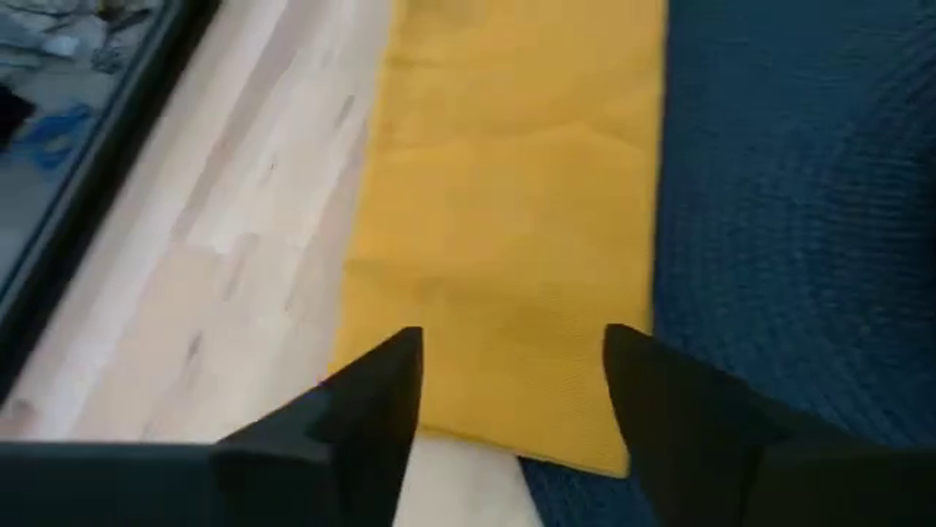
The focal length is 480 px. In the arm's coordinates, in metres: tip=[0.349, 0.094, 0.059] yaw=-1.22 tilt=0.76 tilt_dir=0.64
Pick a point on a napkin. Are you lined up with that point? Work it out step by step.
Napkin: at (511, 205)
Spot straight below the gripper: (547, 382)
Gap right in the picture ≈ -0.009 m
Gap up in the picture ≈ 0.067 m
Picture right, in the arm's axes = (cos(yaw), sin(yaw)) = (cos(-1.22), sin(-1.22)) = (0.344, -0.939)
Picture up, in the arm's axes = (-sin(yaw), cos(yaw)) = (0.939, 0.344)
Move = gap right × picture right + gap up × picture up = -0.009 × (0.344, -0.939) + 0.067 × (0.939, 0.344) = (0.060, 0.031) m
Target = tip + move = (0.349, 0.094) + (0.060, 0.031) = (0.409, 0.125) m
Length of the move = √(0.060² + 0.031²) = 0.068 m
Lined up (within 0.02 m)? 0.068 ≥ 0.02, so no
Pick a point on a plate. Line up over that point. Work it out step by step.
Plate: at (791, 220)
Spot straight below the gripper: (547, 382)
Gap right in the picture ≈ 0.085 m
Gap up in the picture ≈ 0.049 m
Picture right, in the arm's axes = (cos(yaw), sin(yaw)) = (cos(-1.22), sin(-1.22)) = (0.344, -0.939)
Picture up, in the arm's axes = (-sin(yaw), cos(yaw)) = (0.939, 0.344)
Move = gap right × picture right + gap up × picture up = 0.085 × (0.344, -0.939) + 0.049 × (0.939, 0.344) = (0.075, -0.063) m
Target = tip + move = (0.349, 0.094) + (0.075, -0.063) = (0.424, 0.031) m
Length of the move = √(0.075² + (-0.063)²) = 0.098 m
Already lined up (within 0.02 m)? 0.098 ≥ 0.02, so no
